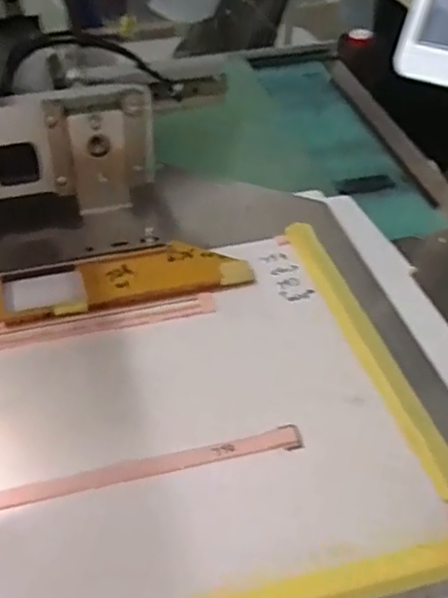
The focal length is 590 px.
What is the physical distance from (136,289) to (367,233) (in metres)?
0.217

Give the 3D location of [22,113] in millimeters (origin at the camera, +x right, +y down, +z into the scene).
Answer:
(-155, -138, 470)

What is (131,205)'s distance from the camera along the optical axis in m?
0.537

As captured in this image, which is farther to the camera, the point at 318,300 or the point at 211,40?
the point at 211,40

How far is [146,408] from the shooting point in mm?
419

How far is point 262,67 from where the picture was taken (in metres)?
0.791

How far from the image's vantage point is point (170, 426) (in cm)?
41.4

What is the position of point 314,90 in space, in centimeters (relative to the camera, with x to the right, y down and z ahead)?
(10.3, -23.7, 76.5)

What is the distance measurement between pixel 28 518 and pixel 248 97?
0.552 metres

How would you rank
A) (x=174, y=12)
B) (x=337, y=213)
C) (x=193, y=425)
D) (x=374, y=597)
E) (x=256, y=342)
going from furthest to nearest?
(x=174, y=12) → (x=337, y=213) → (x=256, y=342) → (x=193, y=425) → (x=374, y=597)

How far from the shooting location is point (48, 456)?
15.26 inches

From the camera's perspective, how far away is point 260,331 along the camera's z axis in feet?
1.532

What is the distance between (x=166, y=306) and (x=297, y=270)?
12.0cm

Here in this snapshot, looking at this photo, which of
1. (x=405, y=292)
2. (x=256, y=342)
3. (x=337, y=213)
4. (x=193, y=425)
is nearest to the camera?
(x=193, y=425)

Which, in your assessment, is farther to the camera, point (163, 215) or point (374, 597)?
point (163, 215)

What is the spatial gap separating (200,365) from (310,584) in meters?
0.180

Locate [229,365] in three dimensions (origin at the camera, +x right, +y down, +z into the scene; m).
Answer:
(0.003, 0.052, 0.445)

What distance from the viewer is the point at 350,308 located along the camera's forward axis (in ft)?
1.597

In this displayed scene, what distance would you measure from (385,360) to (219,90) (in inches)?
14.04

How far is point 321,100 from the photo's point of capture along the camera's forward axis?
0.749 metres

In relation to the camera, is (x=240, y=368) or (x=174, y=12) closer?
(x=240, y=368)

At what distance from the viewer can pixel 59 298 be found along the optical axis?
1.549ft

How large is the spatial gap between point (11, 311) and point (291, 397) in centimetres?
23.0
